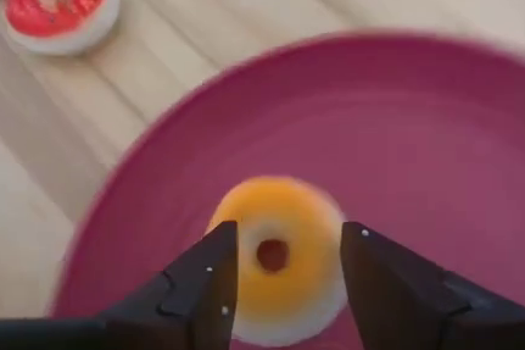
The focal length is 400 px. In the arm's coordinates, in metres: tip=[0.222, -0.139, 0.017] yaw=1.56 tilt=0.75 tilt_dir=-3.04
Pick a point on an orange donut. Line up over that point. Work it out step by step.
Orange donut: pixel (273, 255)
Spot straight below the gripper: (297, 247)
Error right in the image ≈ -0.007 m
Error up in the image ≈ -0.001 m
Image right, in the arm's axes = (cos(yaw), sin(yaw)) = (cos(1.56), sin(1.56)) = (0.011, 1.000)
Image up, in the arm's axes = (-sin(yaw), cos(yaw)) = (-1.000, 0.011)
Move = error right × image right + error up × image up = -0.007 × (0.011, 1.000) + (-0.001) × (-1.000, 0.011) = (0.001, -0.007) m
New position = tip + move = (0.222, -0.139) + (0.001, -0.007) = (0.223, -0.146) m
Distance to move = √(0.001² + (-0.007)²) = 0.007 m
Lined up before the move (within 0.02 m)? 0.007 < 0.02, so yes
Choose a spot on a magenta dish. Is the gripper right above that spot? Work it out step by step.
Magenta dish: pixel (504, 156)
Spot straight below the gripper: (297, 247)
Error right in the image ≈ 0.070 m
Error up in the image ≈ 0.030 m
Image right, in the arm's axes = (cos(yaw), sin(yaw)) = (cos(1.56), sin(1.56)) = (0.011, 1.000)
Image up, in the arm's axes = (-sin(yaw), cos(yaw)) = (-1.000, 0.011)
Move = error right × image right + error up × image up = 0.070 × (0.011, 1.000) + 0.030 × (-1.000, 0.011) = (-0.029, 0.070) m
New position = tip + move = (0.222, -0.139) + (-0.029, 0.070) = (0.193, -0.069) m
Distance to move = √((-0.029)² + 0.070²) = 0.076 m
Lined up (within 0.02 m)? 0.076 ≥ 0.02, so no
